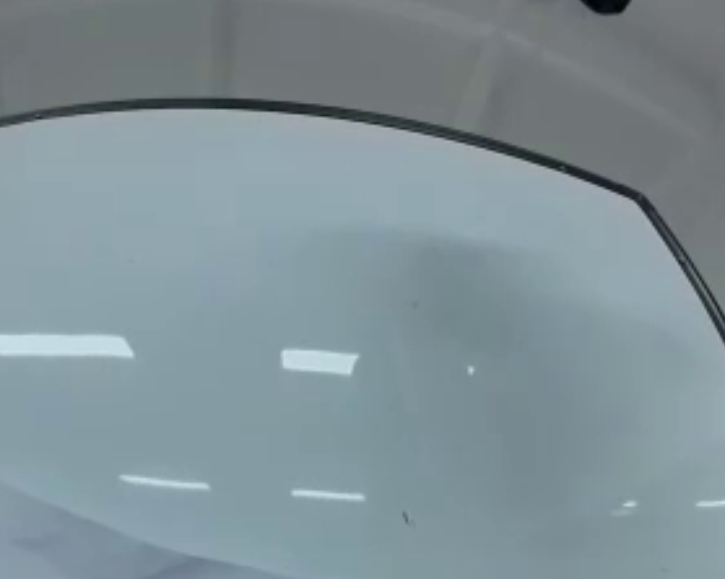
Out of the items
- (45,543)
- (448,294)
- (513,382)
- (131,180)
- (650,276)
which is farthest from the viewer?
(650,276)

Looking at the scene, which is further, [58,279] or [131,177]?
[131,177]

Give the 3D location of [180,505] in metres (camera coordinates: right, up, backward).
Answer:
(-0.056, -0.061, -0.098)

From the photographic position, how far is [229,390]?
130mm

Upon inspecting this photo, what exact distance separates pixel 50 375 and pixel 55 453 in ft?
0.11

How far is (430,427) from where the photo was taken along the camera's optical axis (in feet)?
0.44

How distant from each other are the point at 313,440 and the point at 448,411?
0.172 ft

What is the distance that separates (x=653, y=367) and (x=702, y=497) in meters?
0.07

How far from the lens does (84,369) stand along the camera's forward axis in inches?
4.99

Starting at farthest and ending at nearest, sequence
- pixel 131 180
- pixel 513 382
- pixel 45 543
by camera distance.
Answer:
pixel 131 180
pixel 513 382
pixel 45 543

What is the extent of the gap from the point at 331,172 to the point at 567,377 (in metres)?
0.18

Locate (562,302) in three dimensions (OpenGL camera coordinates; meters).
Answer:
(0.107, -0.002, -0.204)

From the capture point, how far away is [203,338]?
0.14 metres

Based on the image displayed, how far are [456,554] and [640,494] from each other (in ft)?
0.31

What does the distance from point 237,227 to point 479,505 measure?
16.6 centimetres

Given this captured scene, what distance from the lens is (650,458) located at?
0.469ft

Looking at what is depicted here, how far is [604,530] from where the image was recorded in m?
0.11

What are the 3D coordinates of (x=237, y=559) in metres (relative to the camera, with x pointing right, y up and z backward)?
(-0.037, -0.074, -0.089)

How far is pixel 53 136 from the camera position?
261mm

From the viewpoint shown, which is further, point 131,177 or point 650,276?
point 650,276

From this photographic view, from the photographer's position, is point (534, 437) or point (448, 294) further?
point (448, 294)

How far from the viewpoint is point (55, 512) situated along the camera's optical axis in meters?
0.09

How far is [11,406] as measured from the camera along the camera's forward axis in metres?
0.11
